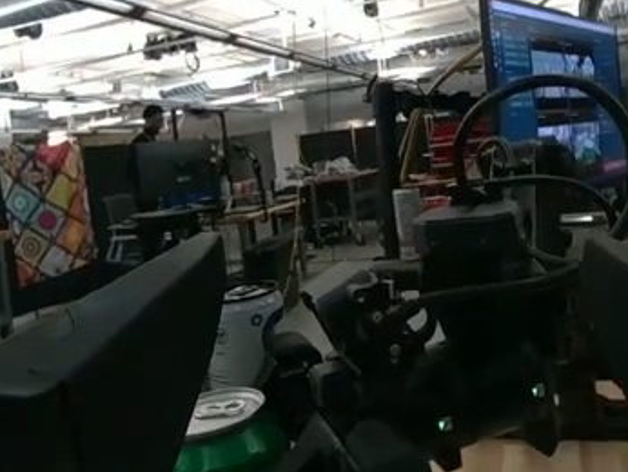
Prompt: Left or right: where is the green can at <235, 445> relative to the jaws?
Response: left

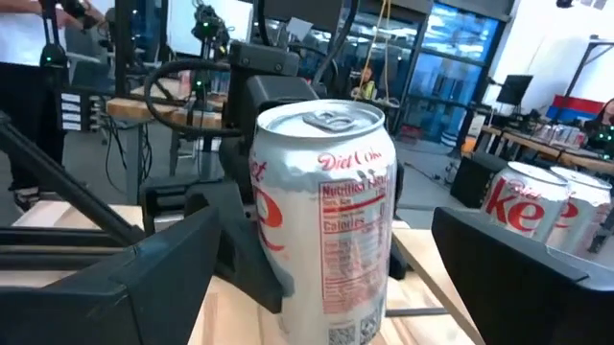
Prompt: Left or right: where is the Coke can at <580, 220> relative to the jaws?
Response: right

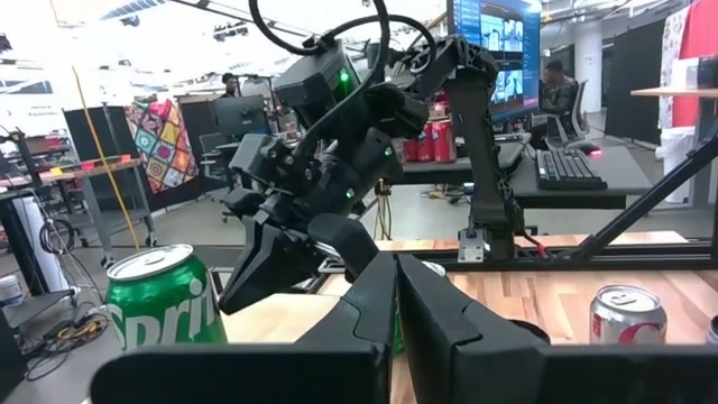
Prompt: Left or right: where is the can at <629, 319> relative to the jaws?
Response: right

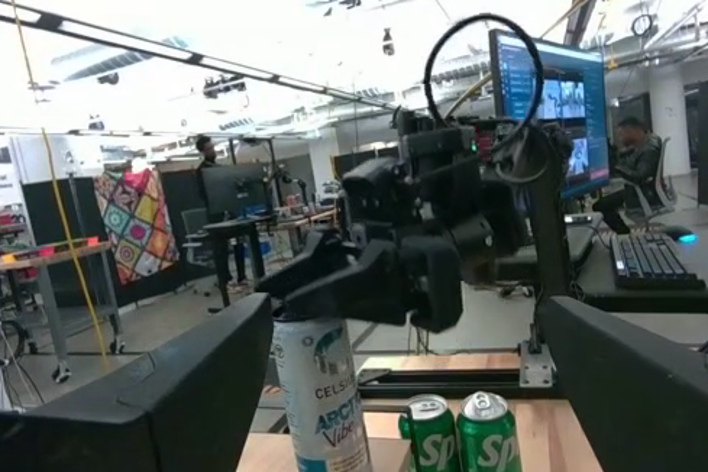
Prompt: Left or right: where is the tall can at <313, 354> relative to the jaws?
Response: left

